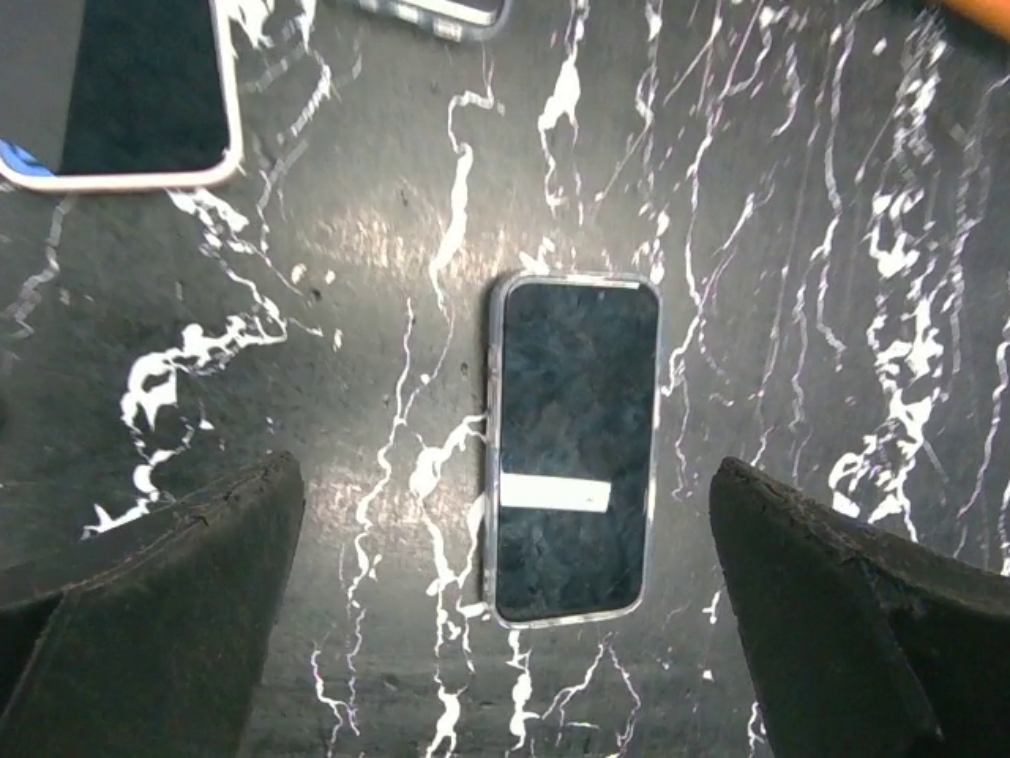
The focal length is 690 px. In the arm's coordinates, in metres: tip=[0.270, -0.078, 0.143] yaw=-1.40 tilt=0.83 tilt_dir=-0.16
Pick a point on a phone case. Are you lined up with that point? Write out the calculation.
Phone case: at (589, 280)
Spot straight below the gripper: (399, 398)
Gap right in the picture ≈ 0.076 m
Gap up in the picture ≈ 0.047 m
Picture right, in the arm's axes = (cos(yaw), sin(yaw)) = (cos(-1.40), sin(-1.40)) = (0.170, -0.985)
Picture up, in the arm's axes = (-sin(yaw), cos(yaw)) = (0.985, 0.170)
Move = gap right * picture right + gap up * picture up = 0.076 * (0.170, -0.985) + 0.047 * (0.985, 0.170) = (0.059, -0.067) m
Target = tip + move = (0.270, -0.078) + (0.059, -0.067) = (0.329, -0.145) m
Length of the move = sqrt(0.059^2 + (-0.067)^2) = 0.089 m
Lined up (within 0.02 m)? 0.089 >= 0.02, so no
